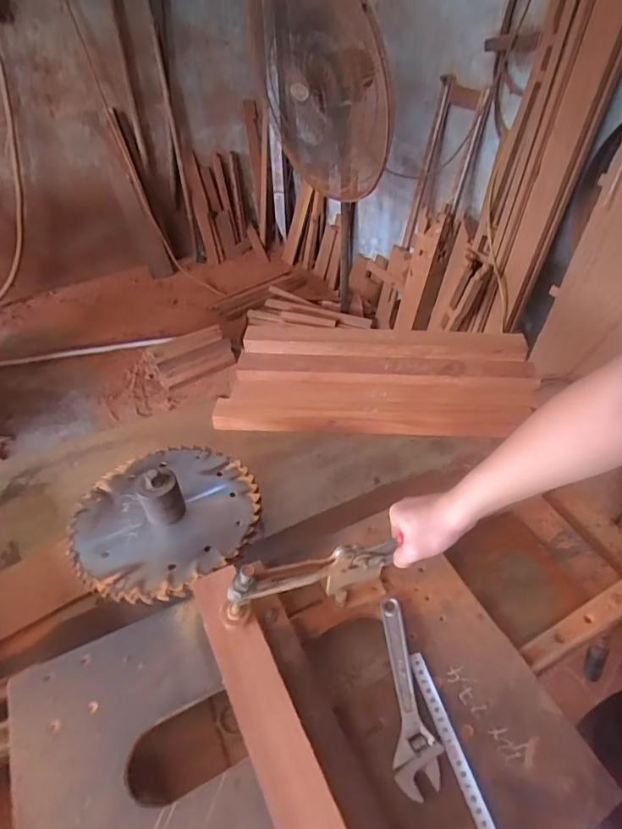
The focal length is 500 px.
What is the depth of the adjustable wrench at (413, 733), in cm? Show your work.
Edge pixels: (398, 601), (413, 801)
Actual size parallel to the image plane ≈ 21.7 cm
Apparent size = sqrt((413 - 398)^2 + (801 - 601)^2) = 201 px
Depth = focal length * actual size / apparent size = 500 * 21.7 / 201 = 54.0 cm
